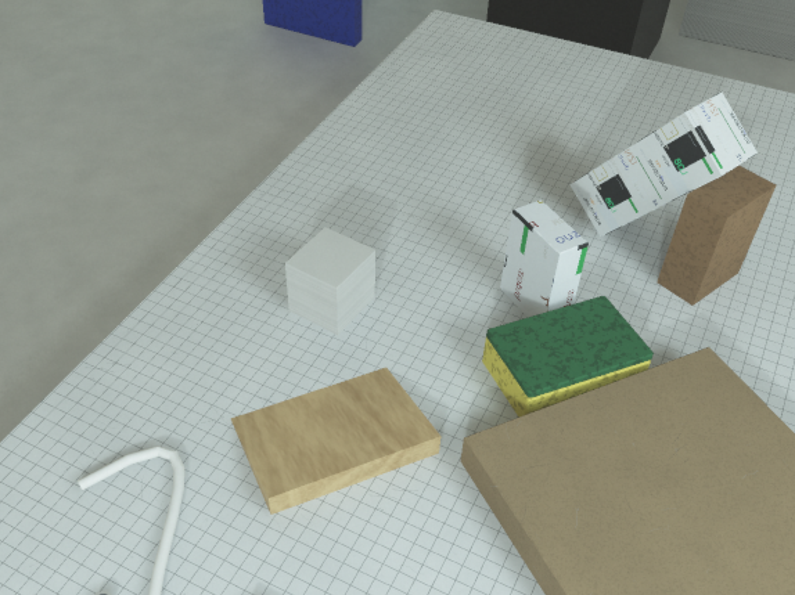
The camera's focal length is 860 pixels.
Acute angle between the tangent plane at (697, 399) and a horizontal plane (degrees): 0
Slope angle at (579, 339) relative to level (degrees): 0
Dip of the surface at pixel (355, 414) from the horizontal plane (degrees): 13
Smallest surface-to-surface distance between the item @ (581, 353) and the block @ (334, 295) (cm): 9.5
